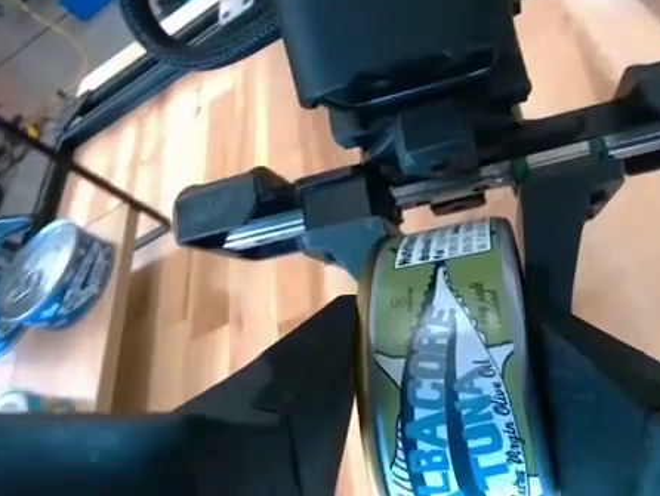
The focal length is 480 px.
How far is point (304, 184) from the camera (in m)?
0.152
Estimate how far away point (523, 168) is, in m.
0.148
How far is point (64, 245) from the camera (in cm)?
36.8
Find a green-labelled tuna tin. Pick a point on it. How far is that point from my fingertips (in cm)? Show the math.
Where the fingertips would meet: at (442, 319), depth ≈ 11.0 cm
Green-labelled tuna tin: at (447, 364), depth ≈ 8.8 cm
Ahead = object depth − fingertip depth = 8.8 − 11.0 = -2.2 cm
Right of the fingertips ≈ -0.1 cm
Down from the fingertips ≈ 0.5 cm
Straight-line distance = √(ahead² + right² + down²) = √((-2.2)² + (-0.1)² + 0.5²) = 2.3 cm
